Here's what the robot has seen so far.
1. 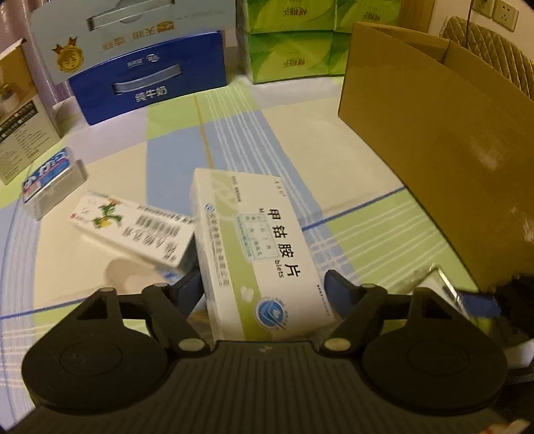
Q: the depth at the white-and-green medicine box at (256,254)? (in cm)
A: About 14.9 cm
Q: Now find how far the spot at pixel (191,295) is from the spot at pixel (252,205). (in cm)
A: About 7.2 cm
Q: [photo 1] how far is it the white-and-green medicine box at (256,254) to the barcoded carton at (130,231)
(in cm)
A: About 10.1 cm
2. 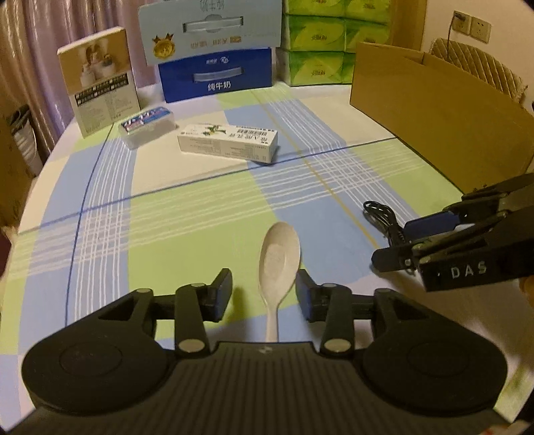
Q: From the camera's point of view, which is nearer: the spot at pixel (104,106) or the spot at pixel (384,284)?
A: The spot at pixel (384,284)
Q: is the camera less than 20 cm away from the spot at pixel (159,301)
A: Yes
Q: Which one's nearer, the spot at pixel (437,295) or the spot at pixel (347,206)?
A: The spot at pixel (437,295)
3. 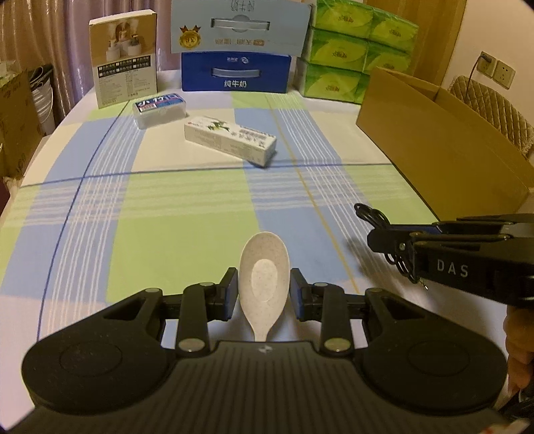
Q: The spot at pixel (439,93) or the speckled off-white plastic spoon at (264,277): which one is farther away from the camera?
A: The spot at pixel (439,93)
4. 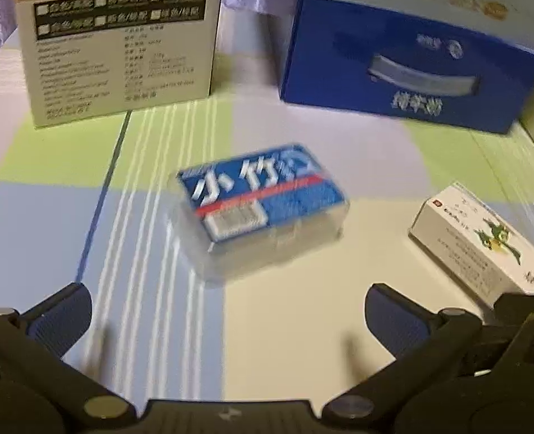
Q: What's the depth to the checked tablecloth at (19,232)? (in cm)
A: About 20.0 cm
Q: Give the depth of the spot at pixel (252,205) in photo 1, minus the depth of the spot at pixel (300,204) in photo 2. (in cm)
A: -9.0 cm
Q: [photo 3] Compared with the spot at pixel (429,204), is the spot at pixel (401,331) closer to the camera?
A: Yes
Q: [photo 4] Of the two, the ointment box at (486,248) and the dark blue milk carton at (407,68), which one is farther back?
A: The dark blue milk carton
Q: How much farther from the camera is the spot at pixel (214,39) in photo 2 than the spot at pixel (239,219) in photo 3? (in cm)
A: 12.9 cm
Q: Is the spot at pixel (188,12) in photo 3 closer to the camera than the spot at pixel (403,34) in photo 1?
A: No
